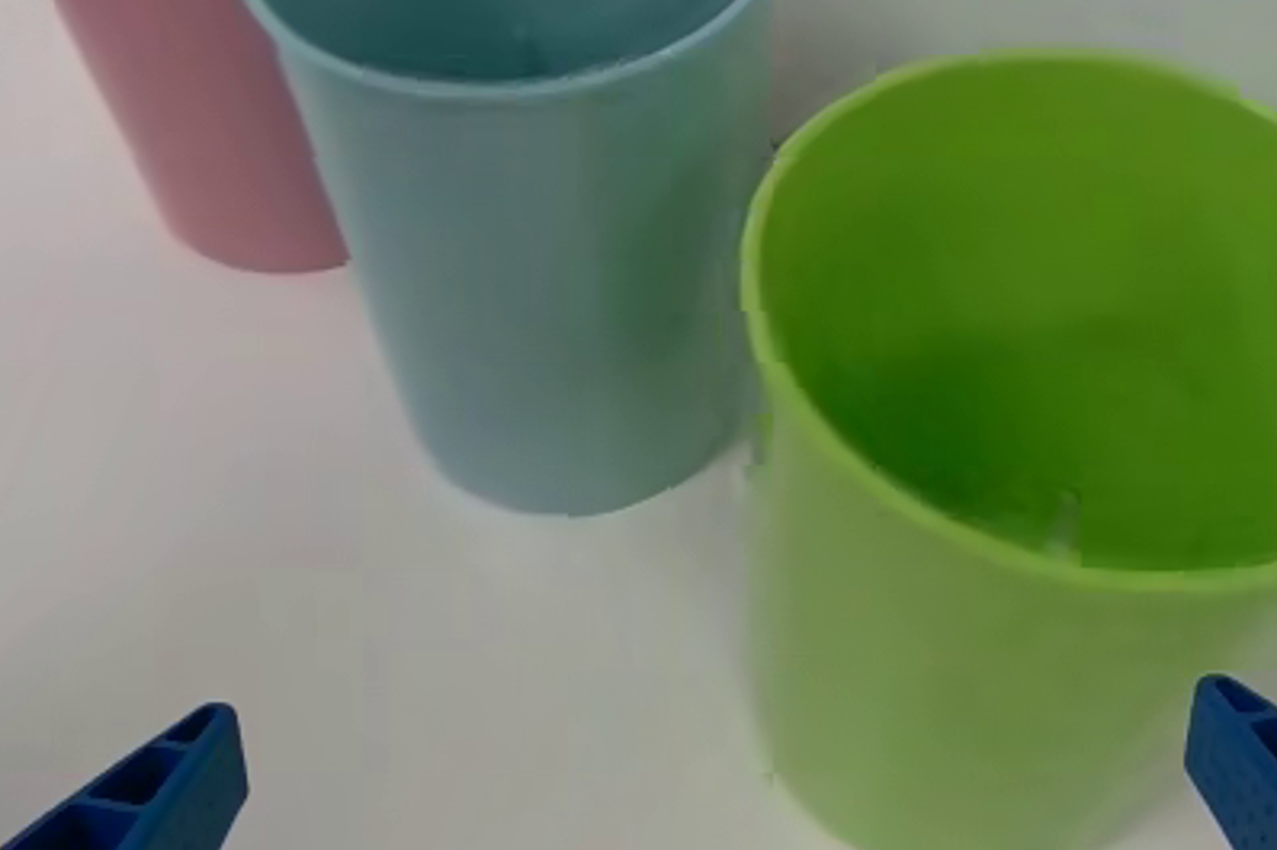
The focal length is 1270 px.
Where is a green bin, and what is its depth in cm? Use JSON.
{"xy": [1034, 408], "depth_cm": 45.3}
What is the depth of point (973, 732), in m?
0.321
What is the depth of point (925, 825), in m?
0.382
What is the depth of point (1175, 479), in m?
0.426
